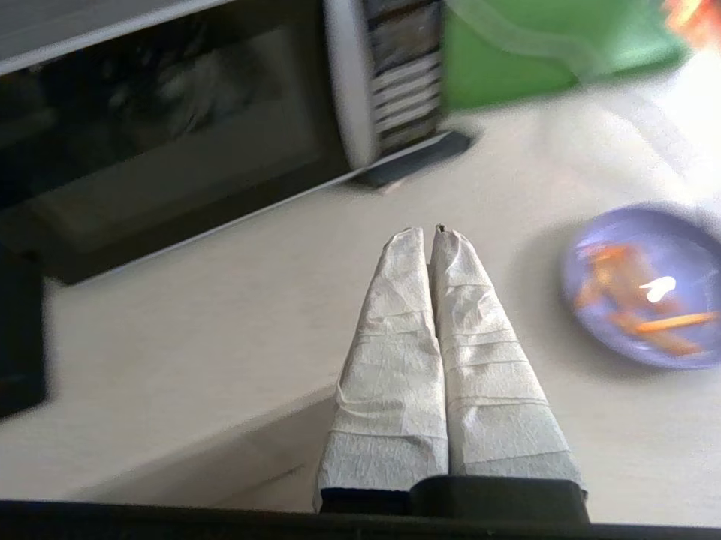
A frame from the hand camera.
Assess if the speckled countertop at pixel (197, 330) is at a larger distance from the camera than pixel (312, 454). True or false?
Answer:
true
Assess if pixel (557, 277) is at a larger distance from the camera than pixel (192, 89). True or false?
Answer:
true
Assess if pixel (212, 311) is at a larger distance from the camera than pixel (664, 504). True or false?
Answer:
true
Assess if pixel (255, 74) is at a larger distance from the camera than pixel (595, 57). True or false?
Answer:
false
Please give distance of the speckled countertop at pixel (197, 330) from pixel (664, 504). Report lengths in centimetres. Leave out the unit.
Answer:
49.0
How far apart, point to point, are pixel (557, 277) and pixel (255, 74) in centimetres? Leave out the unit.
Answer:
37.2
